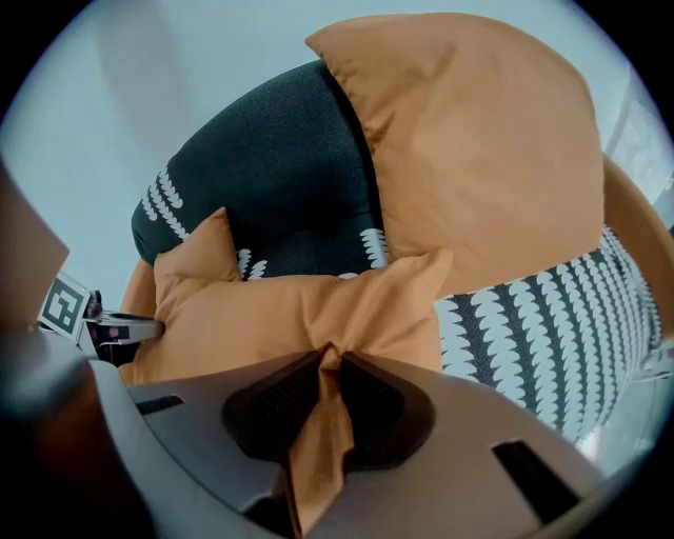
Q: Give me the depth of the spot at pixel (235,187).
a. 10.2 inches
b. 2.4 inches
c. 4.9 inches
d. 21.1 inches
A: a.
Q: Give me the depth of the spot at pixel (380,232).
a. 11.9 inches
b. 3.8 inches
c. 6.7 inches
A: a.
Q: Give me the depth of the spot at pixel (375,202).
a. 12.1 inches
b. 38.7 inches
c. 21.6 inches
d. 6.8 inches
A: a.
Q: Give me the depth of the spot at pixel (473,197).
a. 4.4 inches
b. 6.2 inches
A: a.
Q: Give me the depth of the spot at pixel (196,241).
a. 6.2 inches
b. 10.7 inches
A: b.
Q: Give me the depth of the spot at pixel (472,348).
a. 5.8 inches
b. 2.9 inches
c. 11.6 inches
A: a.
